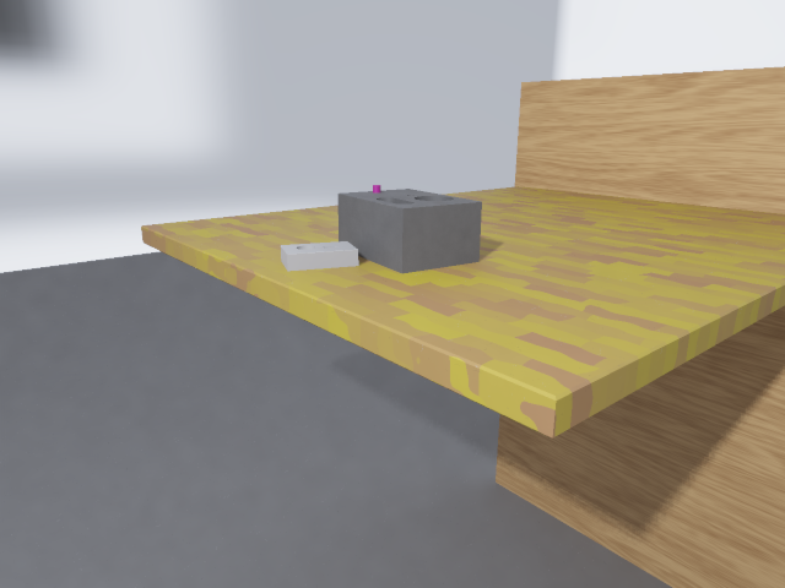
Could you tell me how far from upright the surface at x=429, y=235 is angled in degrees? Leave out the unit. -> 0
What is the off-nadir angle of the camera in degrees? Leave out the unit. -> 73
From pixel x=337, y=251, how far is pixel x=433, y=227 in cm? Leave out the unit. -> 11.3
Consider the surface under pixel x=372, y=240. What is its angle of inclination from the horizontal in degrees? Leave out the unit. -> 90
